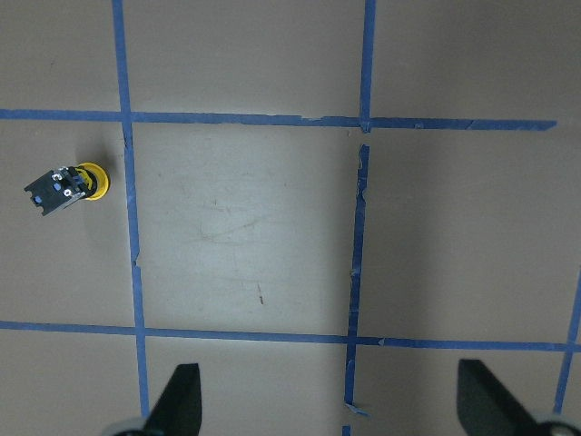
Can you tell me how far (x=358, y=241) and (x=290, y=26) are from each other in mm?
222

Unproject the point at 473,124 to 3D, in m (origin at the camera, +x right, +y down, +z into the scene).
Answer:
(0.175, -0.091, 0.411)

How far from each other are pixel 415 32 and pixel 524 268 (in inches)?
10.52

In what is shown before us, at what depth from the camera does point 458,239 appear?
439 mm

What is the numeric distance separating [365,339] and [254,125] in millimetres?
262

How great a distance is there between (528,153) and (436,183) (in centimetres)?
9.3

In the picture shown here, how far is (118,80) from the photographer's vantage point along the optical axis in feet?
1.362

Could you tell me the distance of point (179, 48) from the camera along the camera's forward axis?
1.330ft

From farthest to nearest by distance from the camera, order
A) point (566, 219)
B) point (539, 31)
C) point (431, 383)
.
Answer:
1. point (431, 383)
2. point (566, 219)
3. point (539, 31)

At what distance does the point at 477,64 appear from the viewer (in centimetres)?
39.8

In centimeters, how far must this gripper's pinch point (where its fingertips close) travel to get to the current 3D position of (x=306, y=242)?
28.8

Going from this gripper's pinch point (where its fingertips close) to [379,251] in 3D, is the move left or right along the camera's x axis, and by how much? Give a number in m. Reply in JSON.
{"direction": "right", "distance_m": 0.078}

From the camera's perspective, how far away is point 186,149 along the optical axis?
428 mm

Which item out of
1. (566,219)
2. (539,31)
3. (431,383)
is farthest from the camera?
(431,383)

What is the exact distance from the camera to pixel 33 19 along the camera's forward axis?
1.326ft

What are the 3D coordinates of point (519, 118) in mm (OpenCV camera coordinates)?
(219, -96, 408)

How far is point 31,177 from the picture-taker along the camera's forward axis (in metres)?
0.443

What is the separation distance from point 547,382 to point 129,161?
1.713 ft

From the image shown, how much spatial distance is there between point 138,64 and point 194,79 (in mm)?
57

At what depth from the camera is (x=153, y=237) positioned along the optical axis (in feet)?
1.484

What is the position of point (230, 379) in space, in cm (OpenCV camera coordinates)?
(-7.5, 18.9, 48.9)

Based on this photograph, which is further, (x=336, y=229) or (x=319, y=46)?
(x=336, y=229)

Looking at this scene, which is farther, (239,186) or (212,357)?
(212,357)

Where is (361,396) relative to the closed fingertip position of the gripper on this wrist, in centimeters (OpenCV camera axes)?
(6.6, 15.0, 32.8)

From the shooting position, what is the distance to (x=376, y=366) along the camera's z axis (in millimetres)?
478

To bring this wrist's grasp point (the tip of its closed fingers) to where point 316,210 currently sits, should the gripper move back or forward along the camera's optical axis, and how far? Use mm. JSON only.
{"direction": "forward", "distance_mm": 278}
